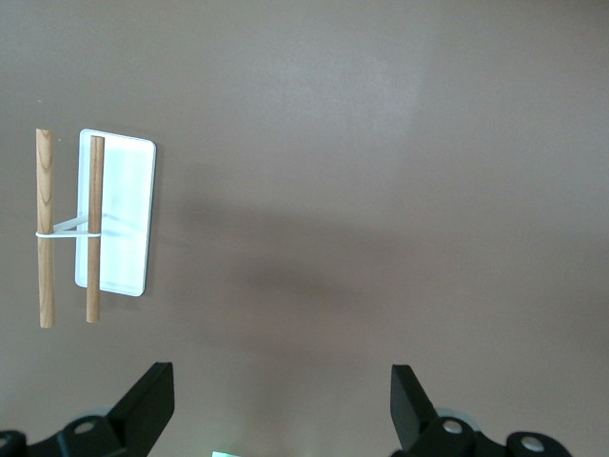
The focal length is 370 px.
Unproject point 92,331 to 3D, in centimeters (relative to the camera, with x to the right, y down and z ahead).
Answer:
(-34.6, 16.0, 59.0)

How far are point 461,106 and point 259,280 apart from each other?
14.82 inches

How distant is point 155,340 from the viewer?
1.933 ft

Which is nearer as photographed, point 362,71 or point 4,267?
point 362,71

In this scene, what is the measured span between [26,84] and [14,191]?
0.155 m

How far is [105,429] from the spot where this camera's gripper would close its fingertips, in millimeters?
78

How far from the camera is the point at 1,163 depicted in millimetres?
531

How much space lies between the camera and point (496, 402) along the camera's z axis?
595 millimetres

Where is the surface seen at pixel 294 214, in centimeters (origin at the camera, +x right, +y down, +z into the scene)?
(-1.9, -2.6, 53.4)

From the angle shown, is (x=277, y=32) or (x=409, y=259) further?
(x=409, y=259)

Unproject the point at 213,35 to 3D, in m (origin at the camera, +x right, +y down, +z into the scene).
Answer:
(-0.124, -0.259, 0.482)

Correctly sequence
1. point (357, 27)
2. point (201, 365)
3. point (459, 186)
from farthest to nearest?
point (201, 365)
point (459, 186)
point (357, 27)

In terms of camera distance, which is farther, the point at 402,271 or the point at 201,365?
the point at 201,365

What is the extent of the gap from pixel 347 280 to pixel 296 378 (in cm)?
18.7

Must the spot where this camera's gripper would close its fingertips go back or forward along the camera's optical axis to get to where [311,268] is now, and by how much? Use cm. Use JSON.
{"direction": "forward", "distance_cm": 38.8}

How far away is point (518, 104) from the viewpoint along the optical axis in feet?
1.604

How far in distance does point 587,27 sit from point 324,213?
409 millimetres

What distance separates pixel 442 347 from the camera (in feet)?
1.886

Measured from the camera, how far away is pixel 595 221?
522mm

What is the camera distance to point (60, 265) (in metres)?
0.565

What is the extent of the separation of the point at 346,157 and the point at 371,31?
0.535 ft

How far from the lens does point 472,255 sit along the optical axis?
539 millimetres

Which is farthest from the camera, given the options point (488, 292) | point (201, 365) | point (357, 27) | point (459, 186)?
point (201, 365)

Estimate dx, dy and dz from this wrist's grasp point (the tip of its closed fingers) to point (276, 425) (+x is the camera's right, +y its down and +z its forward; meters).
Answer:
(-0.042, 0.262, 0.454)

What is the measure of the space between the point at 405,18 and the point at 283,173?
25.5 centimetres

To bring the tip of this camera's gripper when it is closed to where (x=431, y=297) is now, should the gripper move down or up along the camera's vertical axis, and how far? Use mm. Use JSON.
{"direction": "down", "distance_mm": 36}

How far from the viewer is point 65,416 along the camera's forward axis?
2.065 ft
